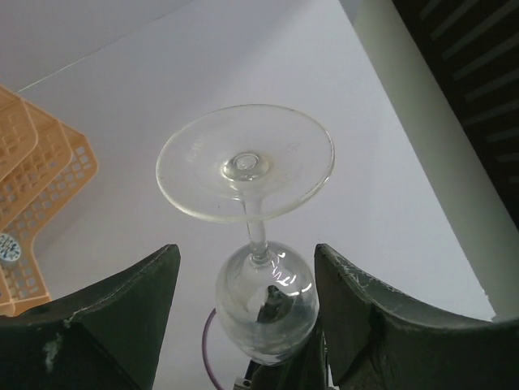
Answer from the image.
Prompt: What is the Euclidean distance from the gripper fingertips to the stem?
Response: It's 3 cm.

